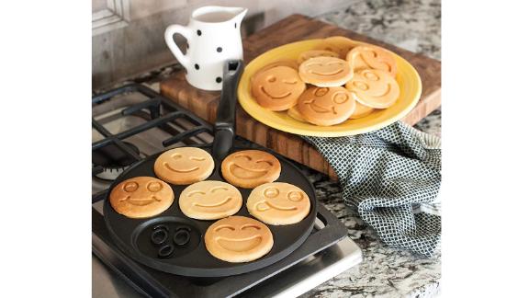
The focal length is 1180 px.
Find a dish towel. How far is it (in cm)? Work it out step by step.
Position in the image: (391, 182)
Opposite edges: (354, 135), (439, 244)
Apparent size = sqrt((439 - 354)^2 + (244 - 135)^2) = 138 px
Real size ≈ 18.8 cm
Depth = focal length * real size / apparent size = 1180 * 18.8 / 138 = 160.8 cm
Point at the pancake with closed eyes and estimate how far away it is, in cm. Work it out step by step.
Position in the image: (238, 239)
Opposite edges: (204, 239), (273, 239)
Apparent size = 273 - 204 = 69 px
Real size ≈ 8.4 cm
Depth = focal length * real size / apparent size = 1180 * 8.4 / 69 = 143.7 cm
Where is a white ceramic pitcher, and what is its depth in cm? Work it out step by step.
Position in the image: (208, 44)
Opposite edges: (190, 83), (225, 7)
Apparent size = sqrt((225 - 190)^2 + (83 - 7)^2) = 84 px
Real size ≈ 12.6 cm
Depth = focal length * real size / apparent size = 1180 * 12.6 / 84 = 177.0 cm
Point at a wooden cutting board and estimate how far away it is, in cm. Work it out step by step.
Position in the image: (287, 139)
Opposite edges: (165, 95), (438, 75)
Apparent size = sqrt((438 - 165)^2 + (95 - 75)^2) = 274 px
Real size ≈ 41.7 cm
Depth = focal length * real size / apparent size = 1180 * 41.7 / 274 = 179.6 cm
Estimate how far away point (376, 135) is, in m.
1.68
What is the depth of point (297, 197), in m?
1.50
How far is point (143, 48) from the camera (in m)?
1.94
